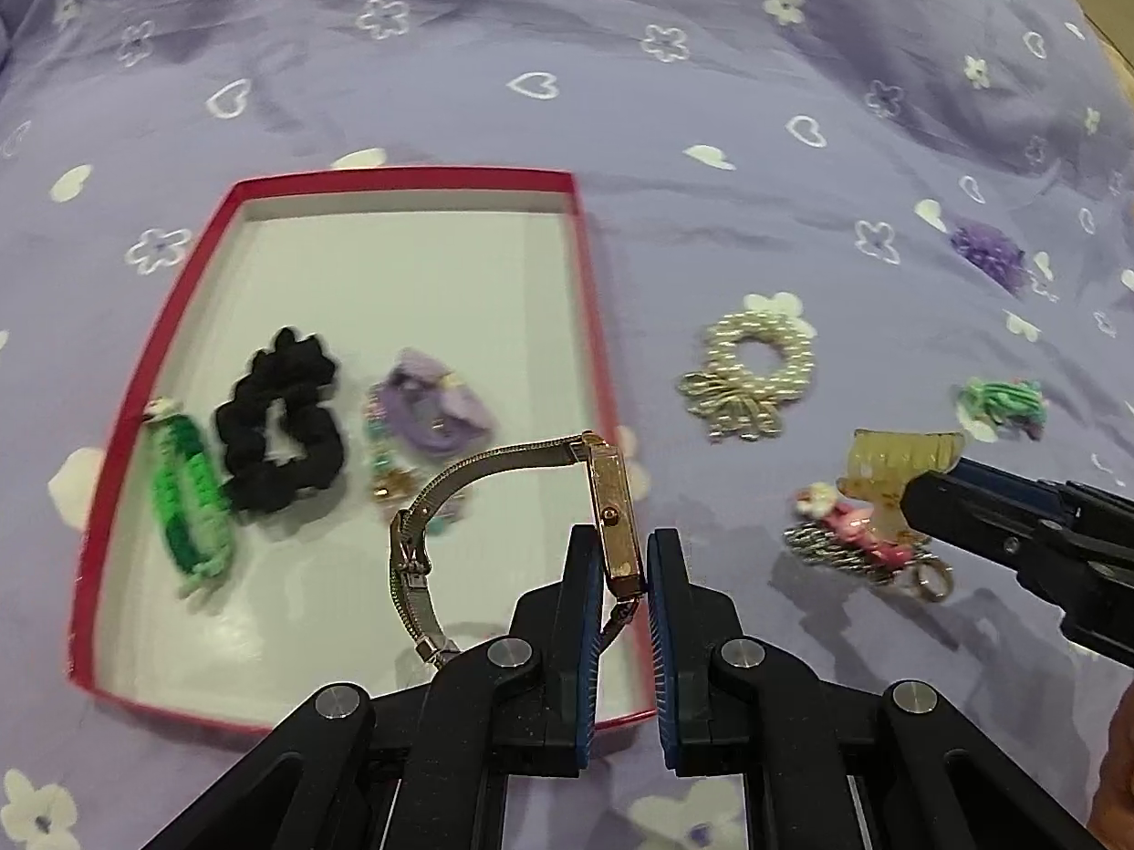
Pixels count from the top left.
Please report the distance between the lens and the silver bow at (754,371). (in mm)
Estimated at 282 millimetres.
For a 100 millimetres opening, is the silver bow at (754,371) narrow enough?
Yes.
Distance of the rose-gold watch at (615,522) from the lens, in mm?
The camera is 116 millimetres from the rose-gold watch at (615,522).
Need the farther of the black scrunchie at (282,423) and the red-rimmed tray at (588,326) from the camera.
That would be the red-rimmed tray.
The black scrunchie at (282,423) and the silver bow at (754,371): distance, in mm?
Best guess: 224 millimetres.
